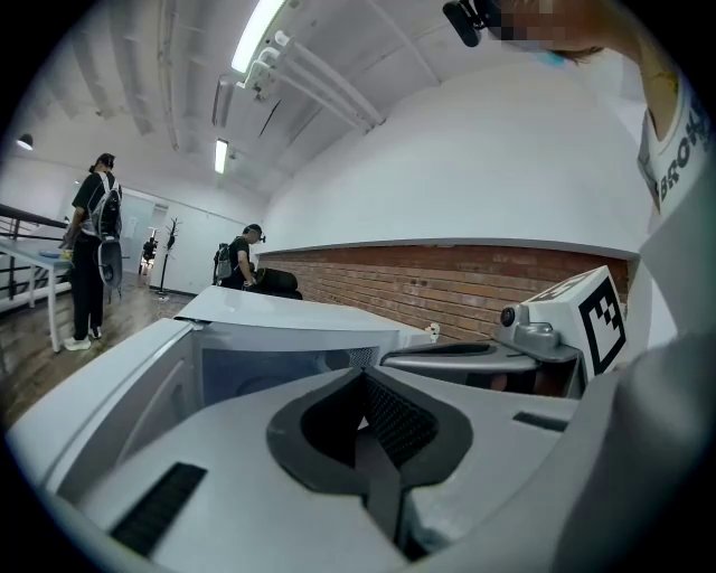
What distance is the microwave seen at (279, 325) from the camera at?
About 197mm.
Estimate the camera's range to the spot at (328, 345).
About 240mm.
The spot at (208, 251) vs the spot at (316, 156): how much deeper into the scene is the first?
About 863mm.
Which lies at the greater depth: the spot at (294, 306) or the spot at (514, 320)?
The spot at (294, 306).
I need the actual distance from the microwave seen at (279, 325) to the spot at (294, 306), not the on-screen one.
About 170mm.
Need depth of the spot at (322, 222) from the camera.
About 1702mm.
